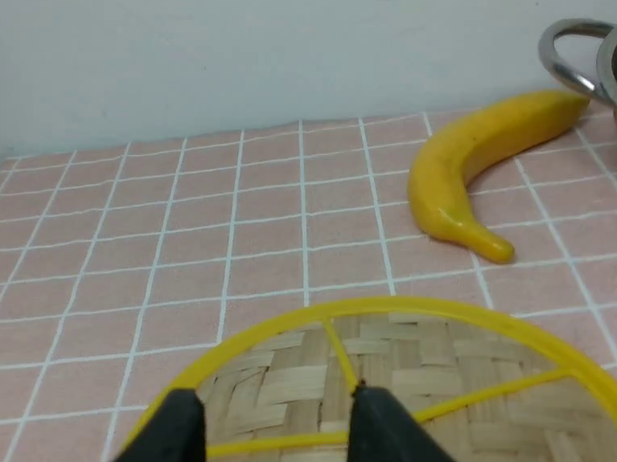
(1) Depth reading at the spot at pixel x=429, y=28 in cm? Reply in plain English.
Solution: Roughly 52.8 cm.
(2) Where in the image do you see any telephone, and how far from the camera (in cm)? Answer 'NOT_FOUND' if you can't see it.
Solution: NOT_FOUND
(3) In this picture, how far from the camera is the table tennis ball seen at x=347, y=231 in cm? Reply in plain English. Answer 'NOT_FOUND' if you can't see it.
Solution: NOT_FOUND
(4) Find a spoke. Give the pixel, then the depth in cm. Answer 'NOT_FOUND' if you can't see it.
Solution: x=491, y=394, 29.6 cm
